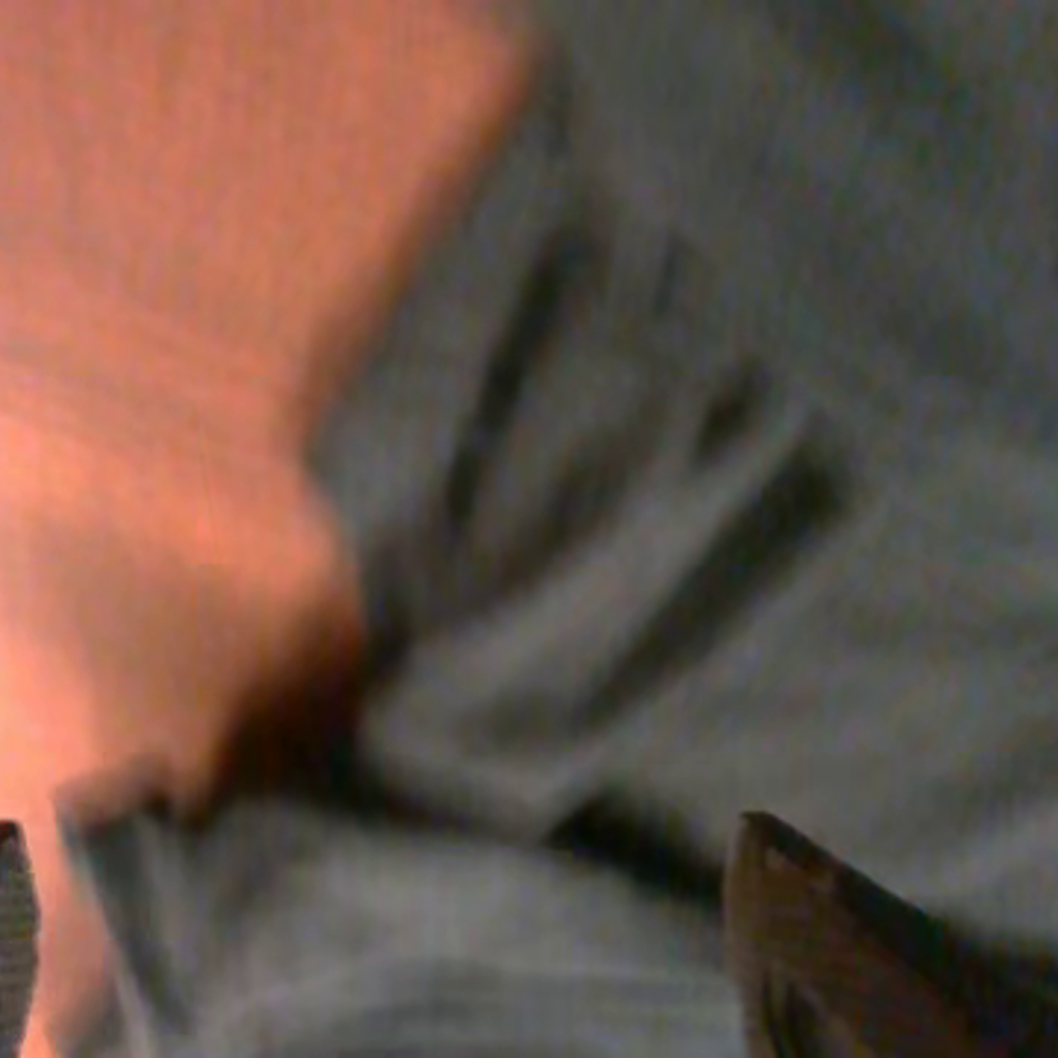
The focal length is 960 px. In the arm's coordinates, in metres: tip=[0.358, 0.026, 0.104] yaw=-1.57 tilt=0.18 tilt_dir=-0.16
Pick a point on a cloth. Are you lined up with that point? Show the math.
Cloth: at (827, 498)
Going straight down, the gripper lands at: (369, 545)
Offset right in the picture ≈ 0.098 m
Offset up in the picture ≈ 0.010 m
Picture right, in the arm's axes = (cos(yaw), sin(yaw)) = (cos(-1.57), sin(-1.57)) = (0.001, -1.000)
Picture up, in the arm's axes = (-sin(yaw), cos(yaw)) = (1.000, 0.001)
Move = offset right × picture right + offset up × picture up = 0.098 × (0.001, -1.000) + 0.010 × (1.000, 0.001) = (0.010, -0.098) m
Target = tip + move = (0.358, 0.026) + (0.010, -0.098) = (0.368, -0.072) m
Distance to move = √(0.010² + (-0.098)²) = 0.099 m
Lined up (within 0.02 m)? 0.099 ≥ 0.02, so no
